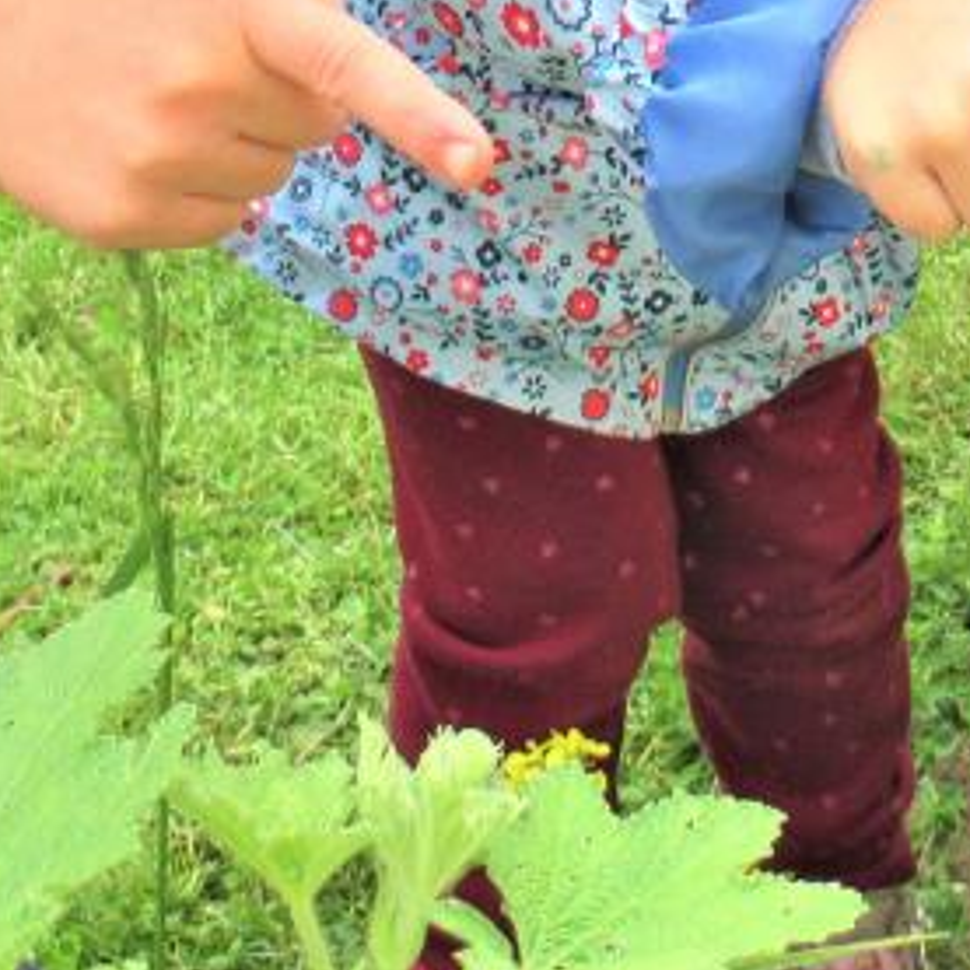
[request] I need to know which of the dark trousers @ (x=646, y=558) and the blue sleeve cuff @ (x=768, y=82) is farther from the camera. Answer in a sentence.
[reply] I think the dark trousers.
